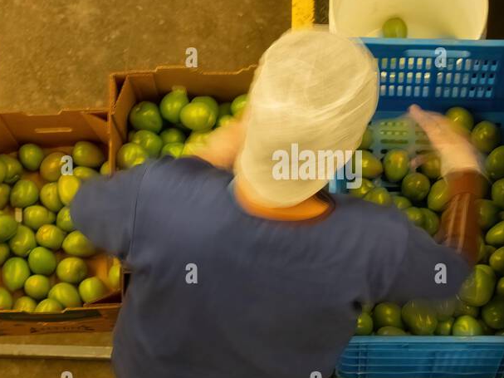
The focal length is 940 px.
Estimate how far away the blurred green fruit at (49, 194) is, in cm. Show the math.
Opposite edges: (53, 181), (53, 211)
True size ≈ 11.1 cm
Size in pixels = 211 - 181 = 30 px
Depth = focal length × true size / size in pixels = 940 × 11.1 / 30 = 347.8 cm
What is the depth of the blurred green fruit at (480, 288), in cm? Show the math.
Opposite edges: (491, 268), (468, 305)
True size ≈ 13.4 cm
Size in pixels = √((491 - 468)² + (305 - 268)²) = 44 px
Depth = focal length × true size / size in pixels = 940 × 13.4 / 44 = 286.3 cm
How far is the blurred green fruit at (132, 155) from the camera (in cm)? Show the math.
Opposite edges: (116, 156), (149, 156)
True size ≈ 11.6 cm
Size in pixels = 149 - 116 = 33 px
Depth = focal length × true size / size in pixels = 940 × 11.6 / 33 = 330.4 cm
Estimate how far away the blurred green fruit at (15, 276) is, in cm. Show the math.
Opposite edges: (15, 257), (15, 291)
True size ≈ 12.2 cm
Size in pixels = 291 - 257 = 34 px
Depth = focal length × true size / size in pixels = 940 × 12.2 / 34 = 337.3 cm
